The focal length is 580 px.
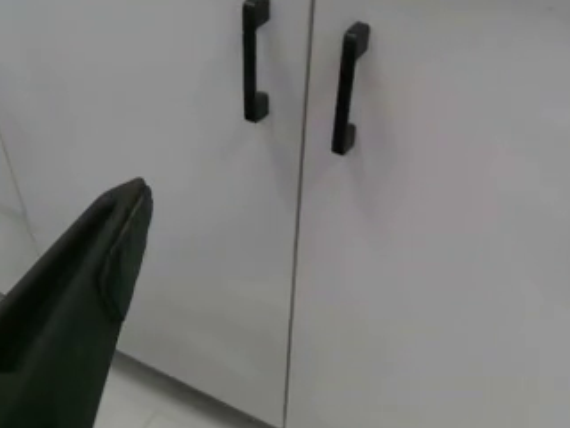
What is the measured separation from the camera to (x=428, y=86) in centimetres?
40.8

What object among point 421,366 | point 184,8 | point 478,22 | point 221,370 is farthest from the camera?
point 221,370

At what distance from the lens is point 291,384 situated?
71.5 cm

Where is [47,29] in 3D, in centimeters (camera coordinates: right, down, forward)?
(-22.5, -17.6, 57.5)

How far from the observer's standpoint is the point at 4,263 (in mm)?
907

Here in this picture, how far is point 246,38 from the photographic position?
1.440 ft

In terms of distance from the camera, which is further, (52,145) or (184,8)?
(52,145)

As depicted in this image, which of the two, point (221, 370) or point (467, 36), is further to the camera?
point (221, 370)

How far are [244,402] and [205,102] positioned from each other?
0.45 metres

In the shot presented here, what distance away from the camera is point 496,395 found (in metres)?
0.55

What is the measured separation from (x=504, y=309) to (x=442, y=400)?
0.16 meters

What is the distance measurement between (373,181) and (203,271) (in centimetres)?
26.9

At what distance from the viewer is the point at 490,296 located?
1.588 feet

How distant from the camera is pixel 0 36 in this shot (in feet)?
2.02

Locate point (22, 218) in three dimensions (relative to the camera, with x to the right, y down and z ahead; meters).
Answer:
(-0.348, 0.006, 0.808)

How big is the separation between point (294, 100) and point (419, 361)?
288 mm

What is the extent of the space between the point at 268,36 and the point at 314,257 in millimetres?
217

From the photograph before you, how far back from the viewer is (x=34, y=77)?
0.62m

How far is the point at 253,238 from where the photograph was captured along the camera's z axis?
0.59 meters

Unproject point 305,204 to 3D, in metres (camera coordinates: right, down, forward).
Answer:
(0.019, -0.009, 0.534)

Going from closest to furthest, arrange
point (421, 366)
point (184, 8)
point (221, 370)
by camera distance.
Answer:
point (184, 8)
point (421, 366)
point (221, 370)

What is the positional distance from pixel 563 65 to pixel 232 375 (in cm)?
57.3

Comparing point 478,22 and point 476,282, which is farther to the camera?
point 476,282
